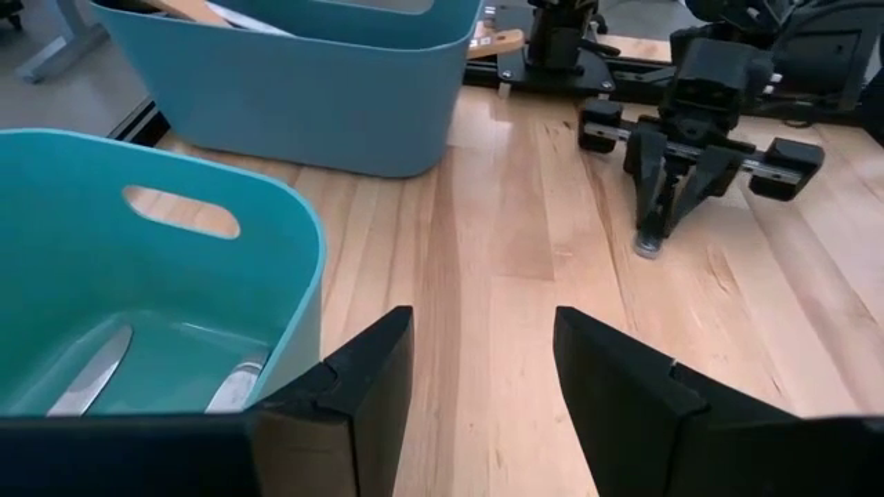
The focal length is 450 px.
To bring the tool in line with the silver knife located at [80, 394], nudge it left.
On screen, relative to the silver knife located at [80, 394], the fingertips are higher.
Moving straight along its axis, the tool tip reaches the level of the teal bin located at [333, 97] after 23.1cm.
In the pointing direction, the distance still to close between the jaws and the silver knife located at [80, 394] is 9.5cm.
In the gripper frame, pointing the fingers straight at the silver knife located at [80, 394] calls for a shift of 20.1cm to the left and 9.3cm down.
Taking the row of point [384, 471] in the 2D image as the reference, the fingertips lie above it.
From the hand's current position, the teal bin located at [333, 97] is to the left.
